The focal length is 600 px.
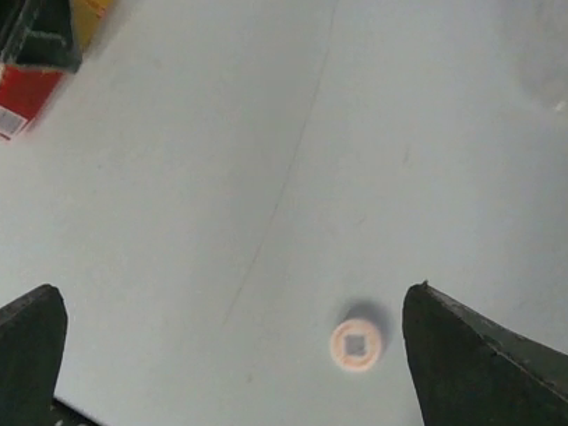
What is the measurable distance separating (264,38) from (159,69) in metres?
0.079

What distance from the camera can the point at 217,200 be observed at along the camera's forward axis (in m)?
0.393

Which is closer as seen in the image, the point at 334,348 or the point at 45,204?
the point at 334,348

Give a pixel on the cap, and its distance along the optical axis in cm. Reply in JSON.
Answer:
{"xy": [356, 344], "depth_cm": 34.6}

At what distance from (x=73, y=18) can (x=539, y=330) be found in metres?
0.339

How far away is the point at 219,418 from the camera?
0.366 meters

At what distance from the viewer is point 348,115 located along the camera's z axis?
38.0 cm

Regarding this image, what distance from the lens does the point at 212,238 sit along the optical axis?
15.30 inches

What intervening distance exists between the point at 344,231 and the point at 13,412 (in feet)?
0.893

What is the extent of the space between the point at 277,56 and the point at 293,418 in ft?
0.752

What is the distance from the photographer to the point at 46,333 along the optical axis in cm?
13.1

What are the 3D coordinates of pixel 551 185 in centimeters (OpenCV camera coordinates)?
(14.6, -1.5, 34.1)

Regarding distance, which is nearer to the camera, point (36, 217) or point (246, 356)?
point (246, 356)

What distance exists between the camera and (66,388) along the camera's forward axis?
397 millimetres

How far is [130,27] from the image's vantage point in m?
0.437

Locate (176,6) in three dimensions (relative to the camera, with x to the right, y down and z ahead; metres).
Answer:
(-0.078, -0.149, 0.429)

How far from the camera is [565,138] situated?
1.128 feet
